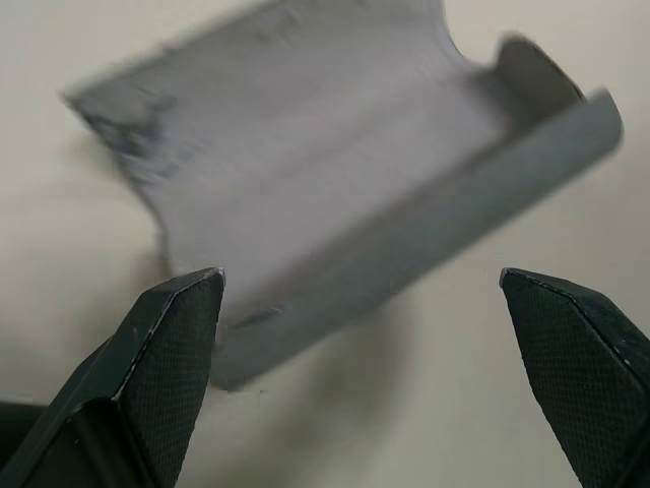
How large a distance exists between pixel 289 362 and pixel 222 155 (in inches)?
3.49

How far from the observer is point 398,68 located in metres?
0.17

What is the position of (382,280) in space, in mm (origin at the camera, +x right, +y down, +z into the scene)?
(18, 11, 125)

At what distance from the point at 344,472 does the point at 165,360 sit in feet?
0.25

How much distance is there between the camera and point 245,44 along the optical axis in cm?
18.5

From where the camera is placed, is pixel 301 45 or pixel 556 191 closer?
pixel 556 191

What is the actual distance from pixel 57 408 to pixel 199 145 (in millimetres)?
130

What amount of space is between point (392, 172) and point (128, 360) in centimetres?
11.9

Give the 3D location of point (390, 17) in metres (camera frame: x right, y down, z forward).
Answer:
(0.030, -0.107, 0.187)

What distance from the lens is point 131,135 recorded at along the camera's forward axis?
6.58 inches

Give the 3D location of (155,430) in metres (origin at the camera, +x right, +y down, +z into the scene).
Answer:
(-0.027, 0.029, 0.063)

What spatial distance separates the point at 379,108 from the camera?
168 millimetres

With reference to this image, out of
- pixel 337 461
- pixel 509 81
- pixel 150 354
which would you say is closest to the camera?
pixel 150 354

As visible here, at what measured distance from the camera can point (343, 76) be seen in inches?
6.92

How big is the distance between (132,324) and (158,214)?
0.323ft

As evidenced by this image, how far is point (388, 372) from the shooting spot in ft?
0.41

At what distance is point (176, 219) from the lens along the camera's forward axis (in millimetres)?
155

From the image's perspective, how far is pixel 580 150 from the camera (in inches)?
5.20

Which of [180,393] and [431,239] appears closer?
[180,393]

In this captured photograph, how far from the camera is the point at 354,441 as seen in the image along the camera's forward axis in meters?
0.12

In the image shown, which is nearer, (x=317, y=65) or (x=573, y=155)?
(x=573, y=155)

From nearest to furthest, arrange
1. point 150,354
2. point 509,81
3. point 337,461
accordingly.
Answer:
point 150,354 → point 337,461 → point 509,81

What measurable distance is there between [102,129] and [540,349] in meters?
0.17
